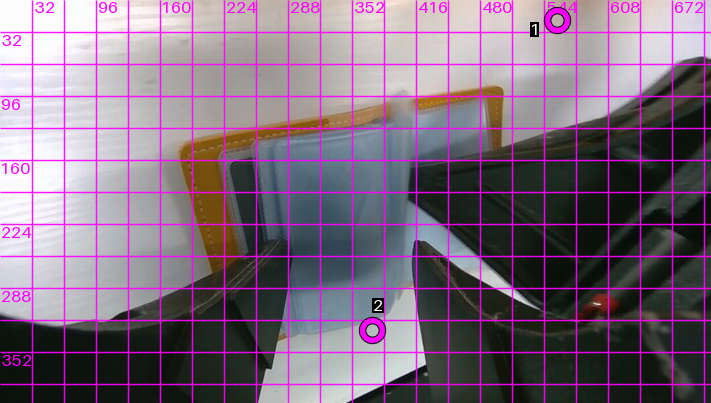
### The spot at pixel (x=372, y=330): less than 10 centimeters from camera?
no

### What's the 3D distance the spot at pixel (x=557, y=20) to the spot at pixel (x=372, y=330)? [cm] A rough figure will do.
20 centimeters

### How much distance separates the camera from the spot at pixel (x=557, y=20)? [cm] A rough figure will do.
19 centimeters

